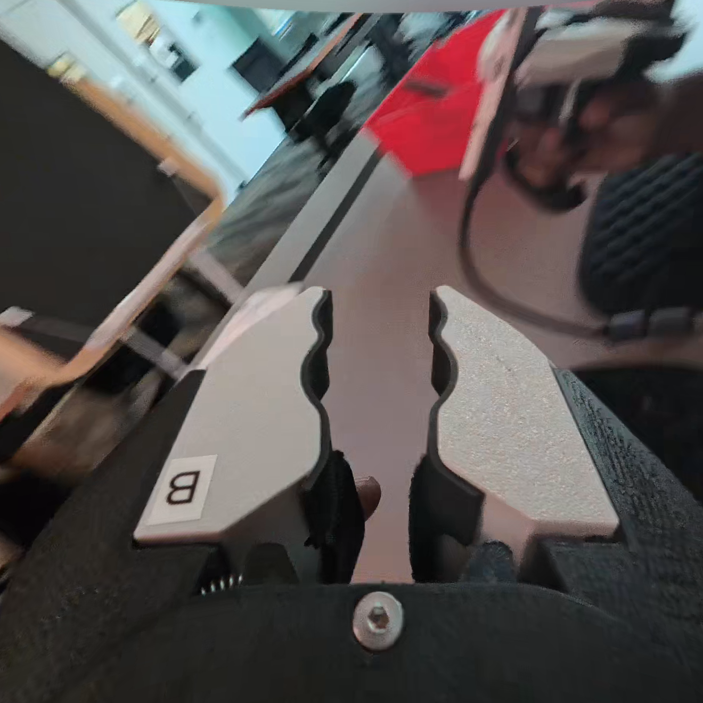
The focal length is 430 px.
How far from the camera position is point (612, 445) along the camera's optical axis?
73 mm

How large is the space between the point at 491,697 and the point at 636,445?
1.95 inches

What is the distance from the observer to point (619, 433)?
0.247 ft

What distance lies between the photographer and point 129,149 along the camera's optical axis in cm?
55.5

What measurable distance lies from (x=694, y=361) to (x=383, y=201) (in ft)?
1.66

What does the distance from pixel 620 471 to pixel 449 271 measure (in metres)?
0.39

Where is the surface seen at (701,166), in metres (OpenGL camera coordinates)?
(0.262, 0.139, -0.293)

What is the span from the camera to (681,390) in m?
0.21

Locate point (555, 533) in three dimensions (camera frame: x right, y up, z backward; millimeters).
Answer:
(30, -26, -62)

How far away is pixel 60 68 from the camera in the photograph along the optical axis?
4017 mm

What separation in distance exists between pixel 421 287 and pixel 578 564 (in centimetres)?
41.0

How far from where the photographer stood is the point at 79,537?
6.7 cm

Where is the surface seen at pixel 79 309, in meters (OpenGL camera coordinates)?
(-0.306, 0.051, -0.512)

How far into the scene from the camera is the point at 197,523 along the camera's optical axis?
0.07 metres

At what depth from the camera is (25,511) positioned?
1889 mm

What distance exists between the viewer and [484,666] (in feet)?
0.15

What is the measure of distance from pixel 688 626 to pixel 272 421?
0.07 metres

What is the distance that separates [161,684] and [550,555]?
49 mm
